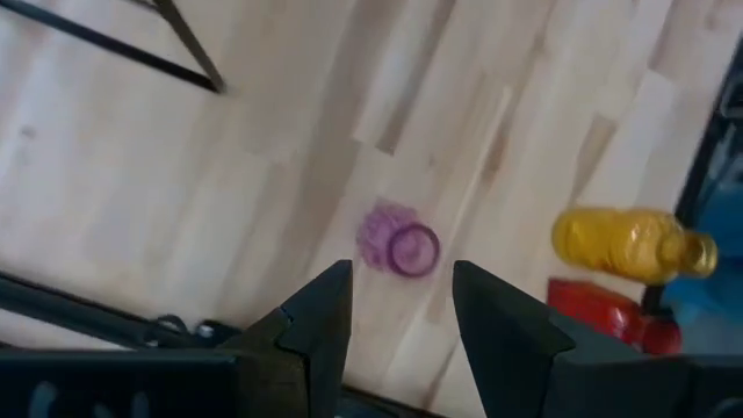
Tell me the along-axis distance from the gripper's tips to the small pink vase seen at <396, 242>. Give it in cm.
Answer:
about 23.5 centimeters
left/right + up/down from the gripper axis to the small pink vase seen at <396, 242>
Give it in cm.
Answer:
right: 1.1 centimeters, down: 9.5 centimeters
